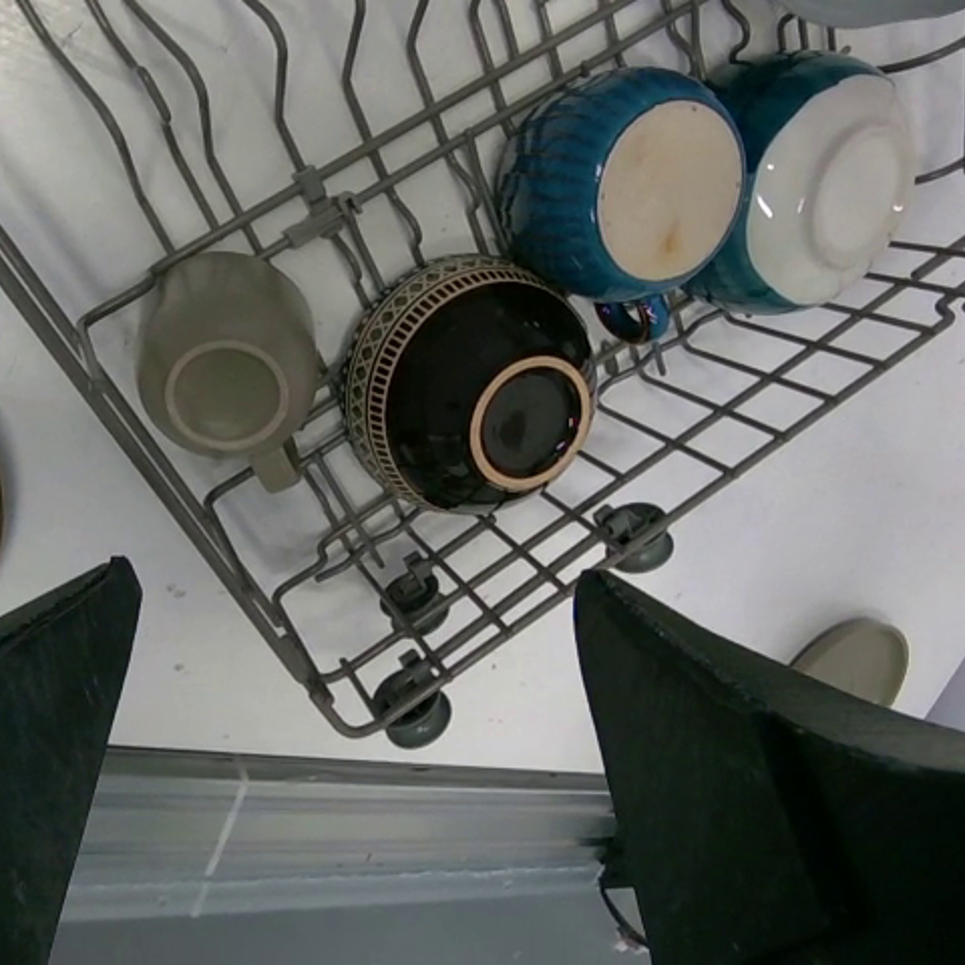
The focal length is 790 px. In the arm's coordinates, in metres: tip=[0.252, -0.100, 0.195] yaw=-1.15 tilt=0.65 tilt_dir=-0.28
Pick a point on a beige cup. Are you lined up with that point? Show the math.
Beige cup: pixel (224, 372)
Going straight down, the gripper lands at: (196, 399)
Gap right in the image ≈ 0.009 m
Gap up in the image ≈ 0.009 m
Image right, in the arm's axes = (cos(yaw), sin(yaw)) = (cos(-1.15), sin(-1.15)) = (0.408, -0.913)
Image up, in the arm's axes = (-sin(yaw), cos(yaw)) = (0.913, 0.408)
Move = gap right × image right + gap up × image up = 0.009 × (0.408, -0.913) + 0.009 × (0.913, 0.408) = (0.012, -0.005) m
New position = tip + move = (0.252, -0.100) + (0.012, -0.005) = (0.264, -0.105) m
Distance to move = √(0.012² + (-0.005)²) = 0.013 m
Lined up (within 0.02 m)? 0.013 < 0.02, so yes
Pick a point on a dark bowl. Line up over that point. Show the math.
Dark bowl: pixel (469, 403)
Going straight down, the gripper lands at: (196, 399)
Gap right in the image ≈ 0.096 m
Gap up in the image ≈ -0.009 m
Image right, in the arm's axes = (cos(yaw), sin(yaw)) = (cos(-1.15), sin(-1.15)) = (0.408, -0.913)
Image up, in the arm's axes = (-sin(yaw), cos(yaw)) = (0.913, 0.408)
Move = gap right × image right + gap up × image up = 0.096 × (0.408, -0.913) + (-0.009) × (0.913, 0.408) = (0.031, -0.091) m
New position = tip + move = (0.252, -0.100) + (0.031, -0.091) = (0.283, -0.191) m
Distance to move = √(0.031² + (-0.091)²) = 0.096 m
Already lined up (within 0.02 m)? 0.096 ≥ 0.02, so no
